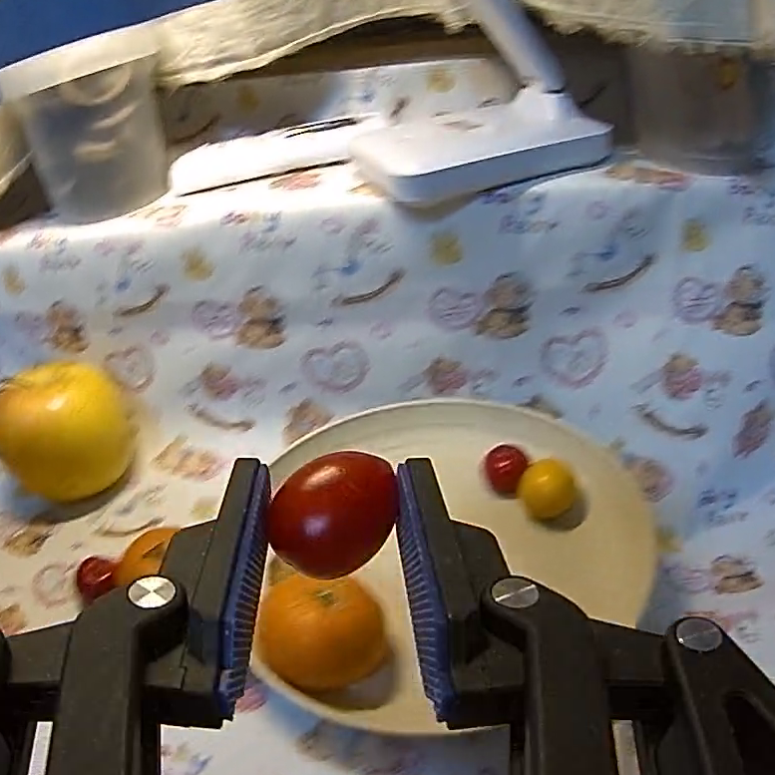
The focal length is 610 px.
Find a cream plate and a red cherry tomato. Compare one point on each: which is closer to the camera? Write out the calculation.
Cream plate: at (594, 557), depth: about 24.6 cm
Red cherry tomato: at (334, 511), depth: about 11.0 cm
Compare the depths: 11.0 < 24.6
Answer: red cherry tomato
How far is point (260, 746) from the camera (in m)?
0.196
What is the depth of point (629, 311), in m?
0.295
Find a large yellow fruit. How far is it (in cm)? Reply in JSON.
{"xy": [58, 421], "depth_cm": 31.3}
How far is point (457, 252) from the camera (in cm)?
29.9
